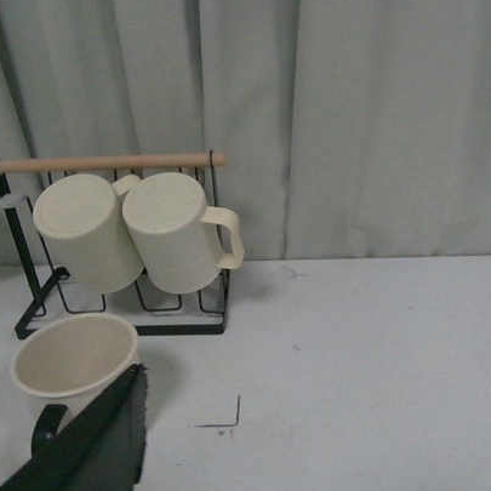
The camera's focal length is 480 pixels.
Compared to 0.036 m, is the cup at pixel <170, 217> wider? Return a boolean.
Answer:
True
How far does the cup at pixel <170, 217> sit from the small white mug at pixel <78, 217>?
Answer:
~0.081 m
